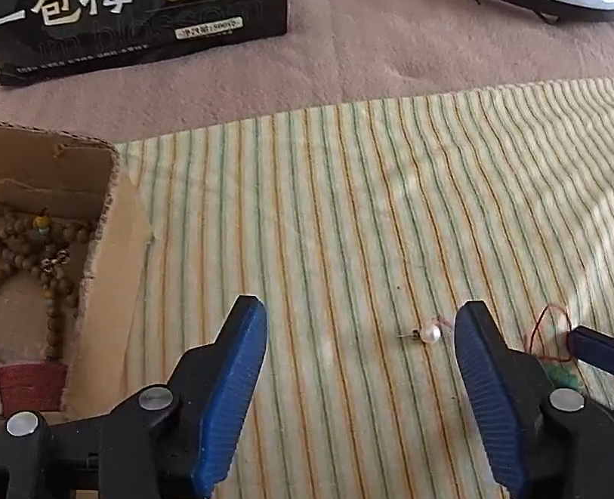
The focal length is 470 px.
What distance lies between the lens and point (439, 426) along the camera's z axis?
0.181 meters

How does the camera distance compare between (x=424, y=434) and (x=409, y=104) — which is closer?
(x=424, y=434)

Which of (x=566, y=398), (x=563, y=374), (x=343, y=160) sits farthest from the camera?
(x=343, y=160)

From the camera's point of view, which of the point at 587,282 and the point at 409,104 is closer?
the point at 587,282

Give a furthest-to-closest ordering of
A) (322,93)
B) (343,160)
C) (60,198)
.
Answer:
(322,93) → (343,160) → (60,198)

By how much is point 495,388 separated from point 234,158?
0.196 metres

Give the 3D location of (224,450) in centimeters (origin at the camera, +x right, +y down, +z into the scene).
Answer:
(-1.7, 4.0, 8.7)

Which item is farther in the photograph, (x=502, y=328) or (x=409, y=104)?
(x=409, y=104)

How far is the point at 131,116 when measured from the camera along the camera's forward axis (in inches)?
10.62

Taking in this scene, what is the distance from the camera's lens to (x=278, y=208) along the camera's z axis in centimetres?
23.3

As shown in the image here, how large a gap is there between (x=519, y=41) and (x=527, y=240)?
19.4 centimetres

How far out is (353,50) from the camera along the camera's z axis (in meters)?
0.304

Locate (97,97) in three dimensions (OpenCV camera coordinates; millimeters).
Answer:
(-143, -97, 280)

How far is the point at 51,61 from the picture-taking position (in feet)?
0.916

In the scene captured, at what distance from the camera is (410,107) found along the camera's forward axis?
0.267 m

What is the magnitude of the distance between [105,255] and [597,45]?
40.4cm

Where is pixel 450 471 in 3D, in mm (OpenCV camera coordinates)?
(56, 94, 171)

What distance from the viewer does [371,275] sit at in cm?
21.6

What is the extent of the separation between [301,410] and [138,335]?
7.9 centimetres

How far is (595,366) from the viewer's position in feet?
0.600

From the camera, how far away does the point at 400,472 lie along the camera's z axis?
17.2cm

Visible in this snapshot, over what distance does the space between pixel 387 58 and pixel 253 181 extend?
0.461ft

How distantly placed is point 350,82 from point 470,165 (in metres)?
0.097
